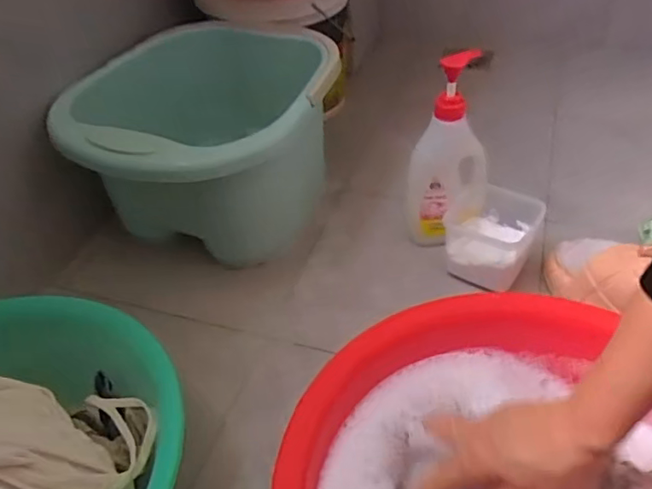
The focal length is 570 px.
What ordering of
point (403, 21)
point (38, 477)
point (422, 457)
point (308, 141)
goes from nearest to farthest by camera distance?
point (38, 477) → point (422, 457) → point (308, 141) → point (403, 21)

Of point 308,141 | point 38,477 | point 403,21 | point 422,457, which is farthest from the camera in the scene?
point 403,21

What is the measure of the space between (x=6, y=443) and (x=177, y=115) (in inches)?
22.51

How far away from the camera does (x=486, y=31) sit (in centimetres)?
123.9

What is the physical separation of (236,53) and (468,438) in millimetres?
619

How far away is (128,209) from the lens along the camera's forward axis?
0.75m

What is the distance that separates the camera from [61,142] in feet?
2.09

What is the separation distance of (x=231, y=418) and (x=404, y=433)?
0.20m

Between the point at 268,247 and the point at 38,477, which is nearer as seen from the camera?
the point at 38,477

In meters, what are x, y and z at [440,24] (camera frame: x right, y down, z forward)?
(0.236, -0.452, 1.179)

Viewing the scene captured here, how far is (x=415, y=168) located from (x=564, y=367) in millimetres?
307

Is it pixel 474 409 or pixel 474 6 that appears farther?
pixel 474 6

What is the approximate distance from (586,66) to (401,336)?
95.4 cm

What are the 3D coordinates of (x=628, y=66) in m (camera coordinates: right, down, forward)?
(0.620, -0.363, 1.177)

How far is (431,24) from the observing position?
1170mm

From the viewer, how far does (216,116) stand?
2.948 ft

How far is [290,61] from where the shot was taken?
84.2 cm

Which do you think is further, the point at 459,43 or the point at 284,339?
the point at 459,43

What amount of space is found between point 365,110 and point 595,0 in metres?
0.61

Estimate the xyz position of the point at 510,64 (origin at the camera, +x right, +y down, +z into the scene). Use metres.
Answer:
(0.396, -0.385, 1.229)

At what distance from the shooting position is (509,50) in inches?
49.17

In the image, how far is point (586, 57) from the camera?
3.977 ft

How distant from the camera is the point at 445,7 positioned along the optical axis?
1.16 metres
